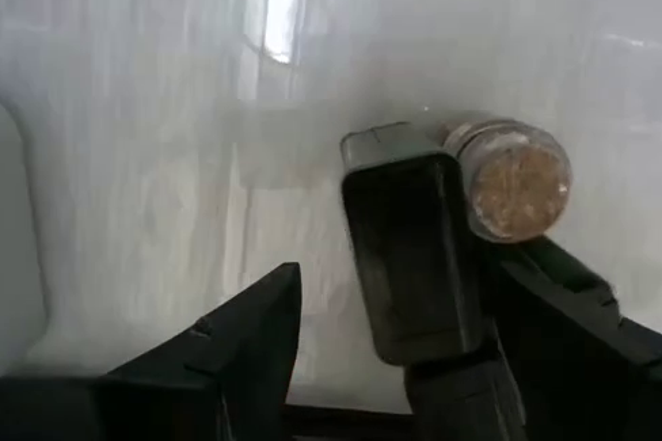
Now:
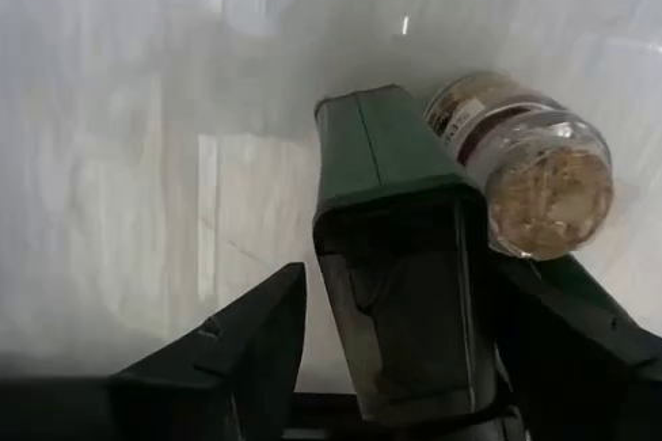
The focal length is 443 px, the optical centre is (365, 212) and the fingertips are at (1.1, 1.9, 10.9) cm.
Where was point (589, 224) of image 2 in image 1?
[552, 206]
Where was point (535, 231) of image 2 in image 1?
[510, 214]
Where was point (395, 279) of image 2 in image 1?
[400, 227]
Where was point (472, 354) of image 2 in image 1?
[461, 299]
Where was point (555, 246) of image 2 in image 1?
[528, 227]
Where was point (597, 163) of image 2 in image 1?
[552, 159]
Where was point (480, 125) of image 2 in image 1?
[466, 140]
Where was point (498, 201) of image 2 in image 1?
[480, 191]
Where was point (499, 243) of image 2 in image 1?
[485, 227]
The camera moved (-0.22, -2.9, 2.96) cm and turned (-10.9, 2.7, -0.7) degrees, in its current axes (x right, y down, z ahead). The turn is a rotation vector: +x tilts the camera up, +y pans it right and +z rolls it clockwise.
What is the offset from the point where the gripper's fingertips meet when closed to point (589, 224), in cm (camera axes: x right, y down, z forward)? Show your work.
Same point in image 1: (552, 206)
Lens distortion: small
Without the rotation = (552, 206) rotated by (10.9, -2.7, 0.7) degrees = (532, 124)
Shift in y = 124 - 224 = -100 px
Pixels from centre = 124 - 212 = -88 px
Depth = (focal length * move down - pixels from centre * move ahead) / shift = (443 * (-2.9) - (-88) * 2.96) / (-100) = (-1284.7 - (-260.48)) / (-100) = -1024.22 / (-100) = 10.2 cm
Right of the camera = (x - centre x) * depth / focal length = (589 - 365) * 10.2 / 443 = 5.2 cm
Down from the camera = (y - centre y) * depth / focal length = (224 - 212) * 10.2 / 443 = 0.3 cm
From the fingertips = (right, down, depth) - fingertips = (5.2, 0.3, 10.2) - (1.1, 1.9, 10.9) = (4.1, -1.6, -0.7) cm
Is that point where the fingertips would close? maybe
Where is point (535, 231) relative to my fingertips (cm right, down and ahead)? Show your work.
Same point in image 1: (510, 214)
Lens distortion: small
Without the rotation = (510, 214) rotated by (10.9, -2.7, 0.7) degrees = (490, 131)
Shift in y = 131 - 231 = -100 px
Pixels from centre = 131 - 212 = -81 px
Depth = (focal length * move down - pixels from centre * move ahead) / shift = (443 * (-2.9) - (-81) * 2.96) / (-100) = (-1284.7 - (-239.76)) / (-100) = -1044.94 / (-100) = 10.4 cm
Right of the camera = (x - centre x) * depth / focal length = (535 - 365) * 10.4 / 443 = 4.0 cm
Down from the camera = (y - centre y) * depth / focal length = (231 - 212) * 10.4 / 443 = 0.4 cm
From the fingertips = (right, down, depth) - fingertips = (4.0, 0.4, 10.4) - (1.1, 1.9, 10.9) = (2.9, -1.5, -0.5) cm
Is that point where the fingertips would close? maybe
